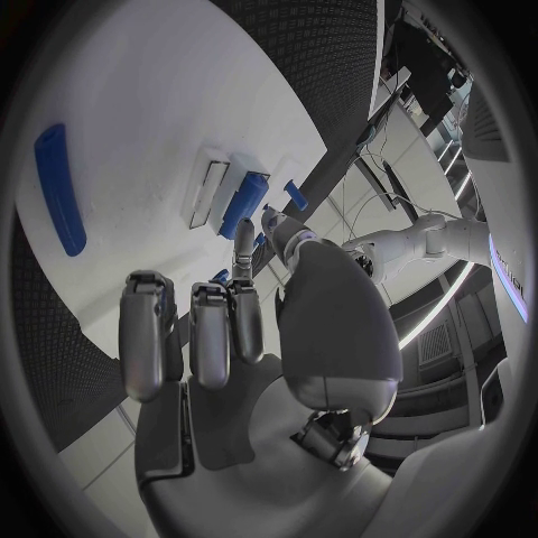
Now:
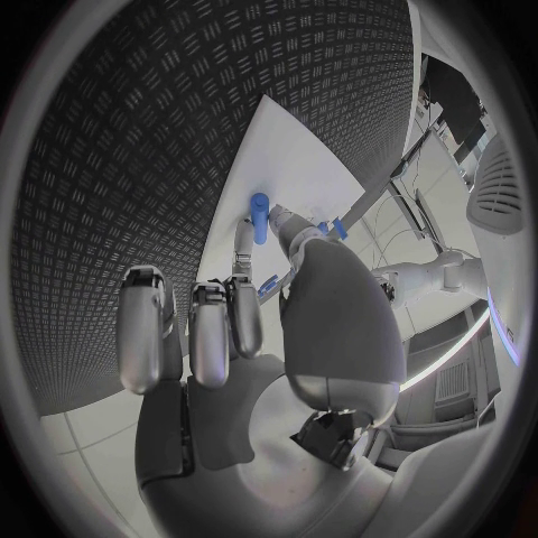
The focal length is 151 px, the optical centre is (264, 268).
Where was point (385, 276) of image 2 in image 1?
[359, 248]
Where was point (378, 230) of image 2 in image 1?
[346, 206]
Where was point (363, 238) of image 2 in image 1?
[331, 217]
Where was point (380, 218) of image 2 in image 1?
[347, 194]
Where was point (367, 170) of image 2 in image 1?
[326, 110]
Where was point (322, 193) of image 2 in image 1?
[247, 119]
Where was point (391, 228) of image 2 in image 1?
[359, 203]
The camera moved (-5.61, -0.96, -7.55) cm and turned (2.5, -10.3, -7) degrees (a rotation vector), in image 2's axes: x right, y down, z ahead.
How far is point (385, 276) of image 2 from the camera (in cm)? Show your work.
Match in image 1: (359, 248)
Lens distortion: too large to triangulate
Depth ≈ 33.9 cm
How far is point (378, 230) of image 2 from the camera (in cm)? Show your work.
Match in image 1: (346, 206)
Lens distortion: too large to triangulate
Depth ≈ 116.2 cm
